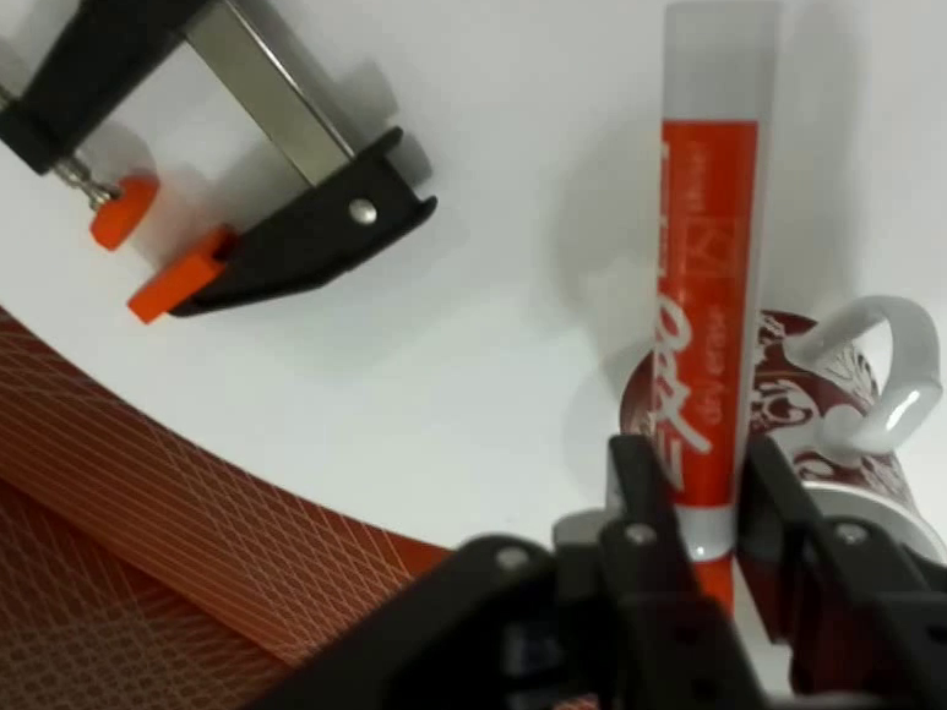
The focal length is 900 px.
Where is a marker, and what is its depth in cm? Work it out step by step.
Location: (712, 309)
Opposite edges: (658, 302), (751, 308)
Size in the image = √((751 − 658)² + (308 − 302)²) = 93 px
Actual size ≈ 1.5 cm
Depth = focal length × actual size / size in the image = 900 × 1.5 / 93 = 14.5 cm
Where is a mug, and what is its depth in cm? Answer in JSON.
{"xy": [785, 403], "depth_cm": 25.1}
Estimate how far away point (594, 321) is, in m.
0.311
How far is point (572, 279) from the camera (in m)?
0.302
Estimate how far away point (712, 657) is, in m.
0.093
